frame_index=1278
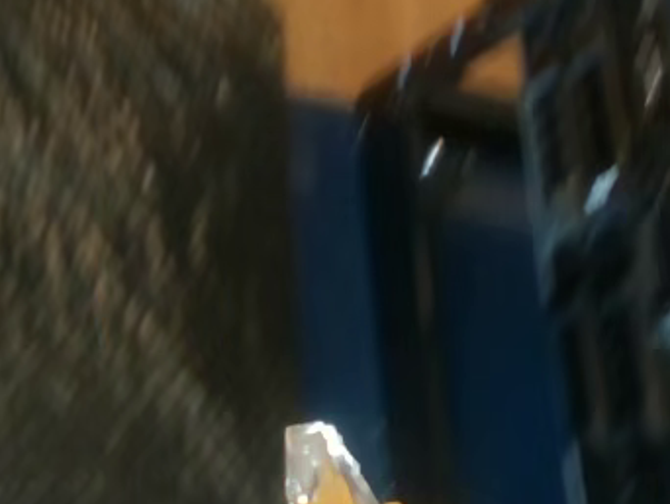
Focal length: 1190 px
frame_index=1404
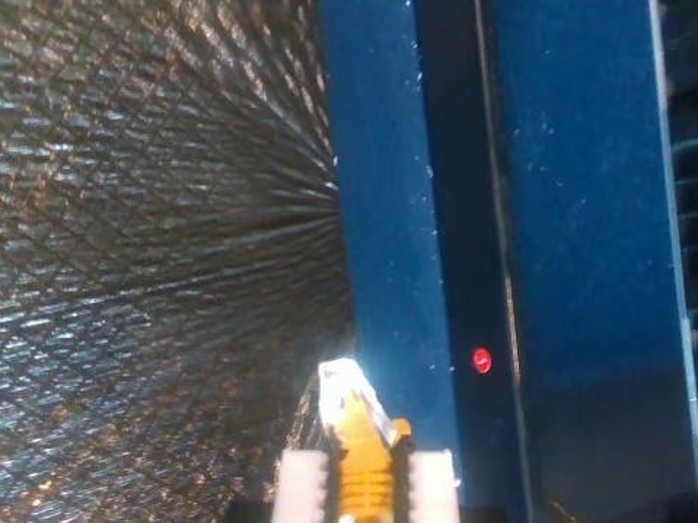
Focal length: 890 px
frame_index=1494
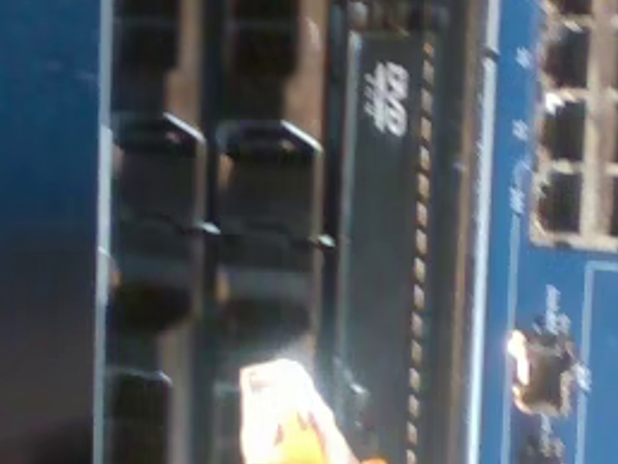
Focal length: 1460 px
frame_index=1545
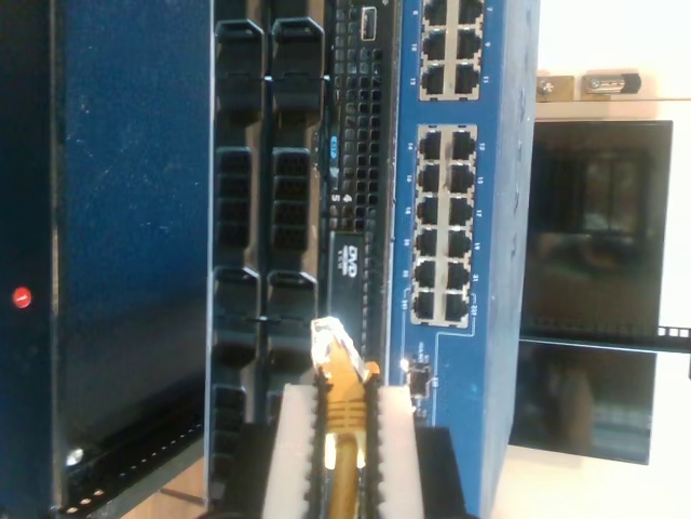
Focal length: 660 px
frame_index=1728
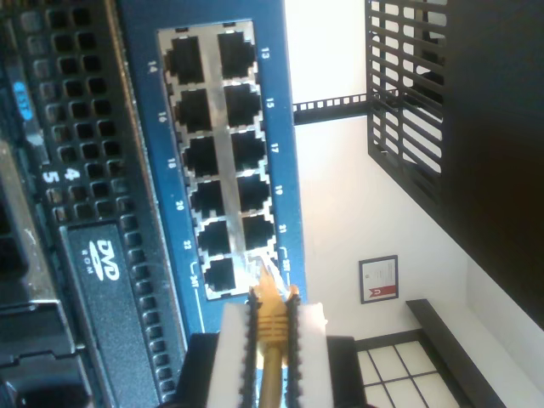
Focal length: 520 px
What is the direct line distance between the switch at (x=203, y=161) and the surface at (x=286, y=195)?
0.029 metres
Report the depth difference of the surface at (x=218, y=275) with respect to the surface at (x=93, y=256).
0.023 metres
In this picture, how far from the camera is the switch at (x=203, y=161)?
0.155 metres
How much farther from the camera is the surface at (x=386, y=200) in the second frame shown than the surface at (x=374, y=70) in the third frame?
0.118 metres
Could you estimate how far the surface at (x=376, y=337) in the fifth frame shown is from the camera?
4.535 metres
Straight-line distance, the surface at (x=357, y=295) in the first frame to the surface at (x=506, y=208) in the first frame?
0.105 metres
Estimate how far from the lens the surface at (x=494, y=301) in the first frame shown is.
0.652 metres
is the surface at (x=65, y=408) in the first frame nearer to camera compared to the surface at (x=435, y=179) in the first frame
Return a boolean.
true
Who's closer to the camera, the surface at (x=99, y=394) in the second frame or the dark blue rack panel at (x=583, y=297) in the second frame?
the surface at (x=99, y=394) in the second frame
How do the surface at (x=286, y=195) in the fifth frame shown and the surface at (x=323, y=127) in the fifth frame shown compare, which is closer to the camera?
the surface at (x=286, y=195) in the fifth frame shown
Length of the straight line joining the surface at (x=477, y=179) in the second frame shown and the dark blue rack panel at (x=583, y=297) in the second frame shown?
0.120 metres
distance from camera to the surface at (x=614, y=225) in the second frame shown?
0.488 metres
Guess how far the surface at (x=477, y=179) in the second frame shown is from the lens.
0.393 metres
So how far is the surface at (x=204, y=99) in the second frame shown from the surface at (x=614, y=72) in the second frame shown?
0.270 metres
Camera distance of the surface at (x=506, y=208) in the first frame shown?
0.678 metres
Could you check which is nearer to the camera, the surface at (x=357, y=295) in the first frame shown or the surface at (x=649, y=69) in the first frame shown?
the surface at (x=649, y=69) in the first frame shown
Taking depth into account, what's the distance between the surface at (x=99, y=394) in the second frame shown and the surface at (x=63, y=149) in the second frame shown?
0.079 metres
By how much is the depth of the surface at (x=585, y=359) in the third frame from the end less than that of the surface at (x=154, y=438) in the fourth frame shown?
0.224 metres
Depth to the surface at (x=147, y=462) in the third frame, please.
0.316 metres
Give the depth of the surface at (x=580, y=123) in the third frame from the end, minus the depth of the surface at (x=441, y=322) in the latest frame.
-4.075 metres
